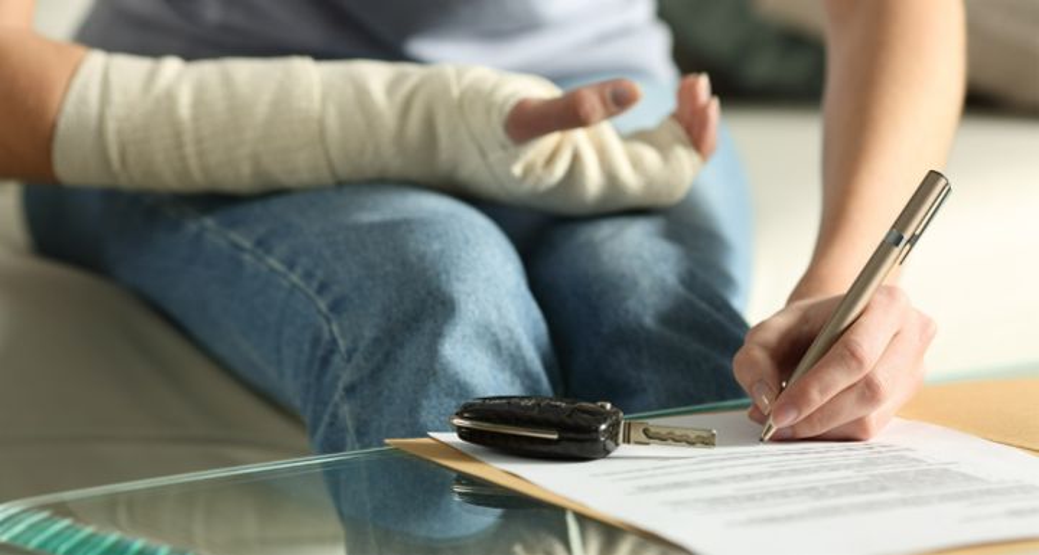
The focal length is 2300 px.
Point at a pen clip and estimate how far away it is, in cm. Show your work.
Pixel: (924, 222)
Edges: (898, 263), (948, 185)
Size in the image = sqrt((948 - 898)^2 + (263 - 185)^2) = 93 px
Actual size ≈ 4.0 cm
Depth = focal length * actual size / size in the image = 2300 * 4.0 / 93 = 98.9 cm
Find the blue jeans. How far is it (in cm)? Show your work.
Pixel: (430, 291)
Edges: (38, 245), (736, 309)
Size in the image = sqrt((736 - 38)^2 + (309 - 245)^2) = 701 px
Actual size ≈ 36.8 cm
Depth = focal length * actual size / size in the image = 2300 * 36.8 / 701 = 120.7 cm
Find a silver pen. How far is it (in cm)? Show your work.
Pixel: (873, 271)
Edges: (761, 438), (943, 176)
Size in the image = sqrt((943 - 761)^2 + (438 - 176)^2) = 319 px
Actual size ≈ 13.8 cm
Depth = focal length * actual size / size in the image = 2300 * 13.8 / 319 = 99.5 cm
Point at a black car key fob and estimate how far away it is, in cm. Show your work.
Pixel: (560, 428)
Edges: (450, 420), (713, 440)
Size in the image = sqrt((713 - 450)^2 + (440 - 420)^2) = 264 px
Actual size ≈ 10.9 cm
Depth = focal length * actual size / size in the image = 2300 * 10.9 / 264 = 95.0 cm
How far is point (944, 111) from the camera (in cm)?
125.4
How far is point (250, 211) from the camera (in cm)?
127.5
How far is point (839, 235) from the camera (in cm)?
117.8
